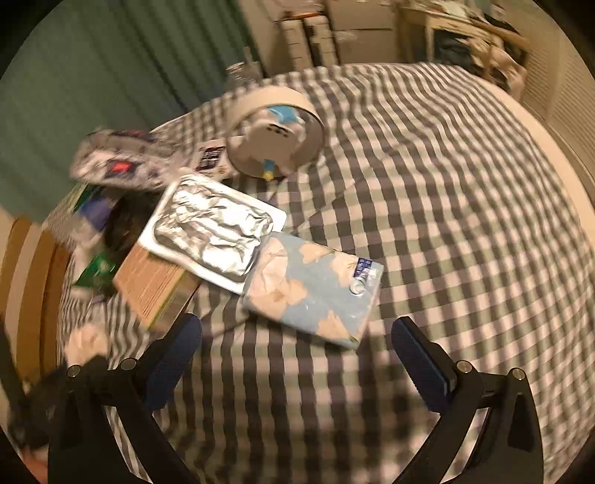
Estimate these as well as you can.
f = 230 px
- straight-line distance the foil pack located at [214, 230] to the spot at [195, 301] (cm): 5.9
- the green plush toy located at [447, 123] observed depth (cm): no green plush toy in view
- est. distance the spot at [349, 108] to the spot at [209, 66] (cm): 186.8
